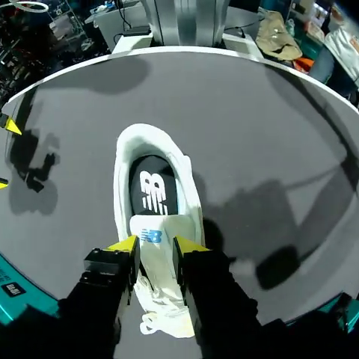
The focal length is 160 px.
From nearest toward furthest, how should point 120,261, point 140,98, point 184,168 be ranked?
point 120,261, point 184,168, point 140,98

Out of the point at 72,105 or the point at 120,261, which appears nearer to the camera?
the point at 120,261

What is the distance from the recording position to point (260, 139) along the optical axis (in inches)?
9.57

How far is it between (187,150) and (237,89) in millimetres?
174

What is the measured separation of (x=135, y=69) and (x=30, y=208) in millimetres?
399

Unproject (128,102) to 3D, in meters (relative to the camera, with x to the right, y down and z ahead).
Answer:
(-0.095, -0.149, 0.265)

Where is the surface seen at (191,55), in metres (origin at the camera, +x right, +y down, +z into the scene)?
(0.036, -0.292, 0.290)

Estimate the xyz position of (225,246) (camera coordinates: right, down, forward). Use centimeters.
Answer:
(7.0, 10.0, 21.3)

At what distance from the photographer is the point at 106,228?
0.731ft

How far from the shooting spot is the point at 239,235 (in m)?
0.216

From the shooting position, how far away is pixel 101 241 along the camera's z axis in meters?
0.219

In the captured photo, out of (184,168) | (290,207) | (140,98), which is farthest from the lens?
(140,98)

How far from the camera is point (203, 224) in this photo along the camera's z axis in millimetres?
221

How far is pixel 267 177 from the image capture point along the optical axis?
0.231 m

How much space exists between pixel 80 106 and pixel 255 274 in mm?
469

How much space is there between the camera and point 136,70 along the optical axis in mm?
284

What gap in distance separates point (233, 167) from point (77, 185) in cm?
26.5

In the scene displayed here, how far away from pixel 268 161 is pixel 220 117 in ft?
0.365

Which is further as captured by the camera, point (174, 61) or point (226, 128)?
point (174, 61)

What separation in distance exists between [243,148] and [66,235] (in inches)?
13.57

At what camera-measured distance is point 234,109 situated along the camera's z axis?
25.5cm

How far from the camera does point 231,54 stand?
0.292 meters

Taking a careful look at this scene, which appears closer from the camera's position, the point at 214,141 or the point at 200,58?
the point at 214,141
